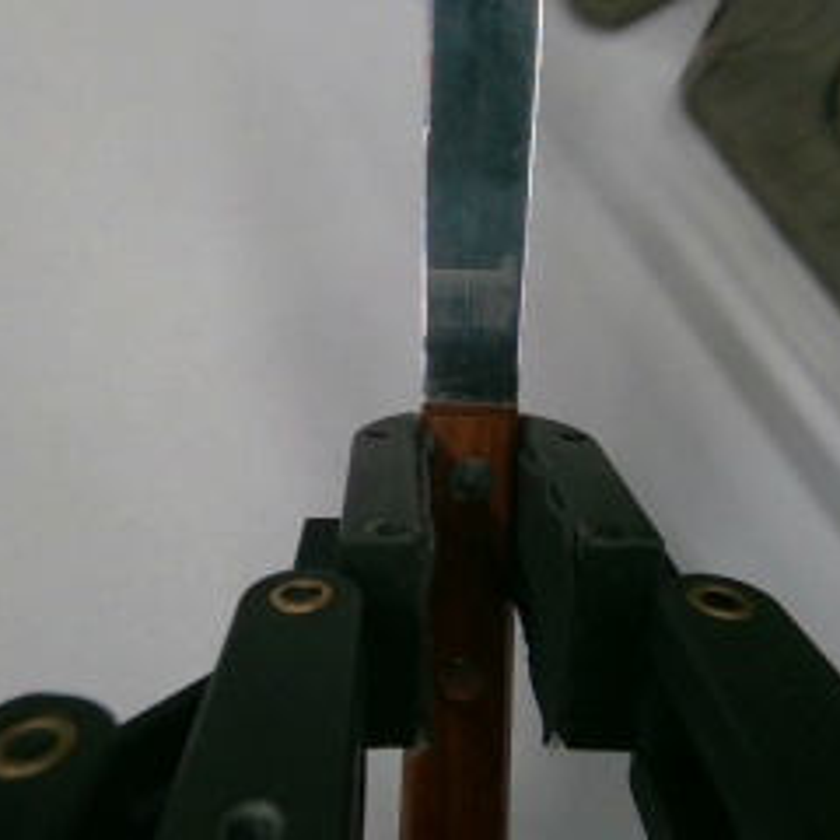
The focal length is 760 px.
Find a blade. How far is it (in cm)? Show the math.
Location: (467, 117)
Edge pixels: (429, 199), (527, 202)
Span in the image = sqrt((527 - 429)^2 + (202 - 199)^2) = 98 px
Physical span ≈ 1.1 cm
Depth = focal length * physical span / span in the image = 760 * 1.1 / 98 = 8.5 cm
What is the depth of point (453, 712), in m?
0.09
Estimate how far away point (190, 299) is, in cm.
16.7
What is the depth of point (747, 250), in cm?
16.7
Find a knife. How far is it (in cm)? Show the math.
Location: (481, 68)
Edge pixels: (420, 418), (518, 421)
Span in the image = sqrt((518 - 420)^2 + (421 - 418)^2) = 98 px
Physical span ≈ 1.1 cm
Depth = focal length * physical span / span in the image = 760 * 1.1 / 98 = 8.5 cm
